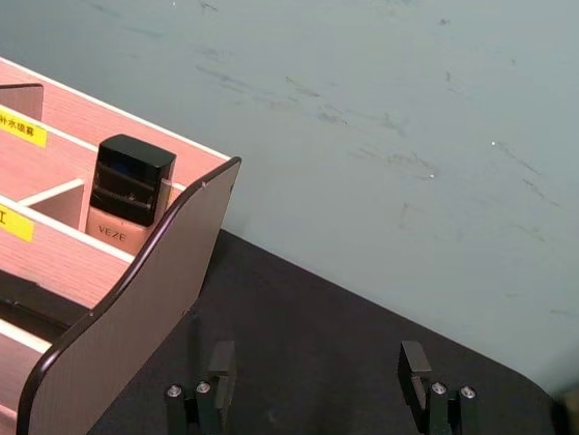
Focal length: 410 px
Operator: Which object has the greater depth, pixel (106,374) or pixel (415,170)?
Robot: Pixel (415,170), by depth.
Operator: Please report the distance between the lens and pixel (364,126).
Robot: It's roughly 412 mm from the lens.
Operator: Where along the depth axis is pixel (250,30), counting from the camera?
Robot: It's 414 mm away.
Operator: In this picture, how far from the camera is pixel (491,301)?
Robot: Around 432 mm.
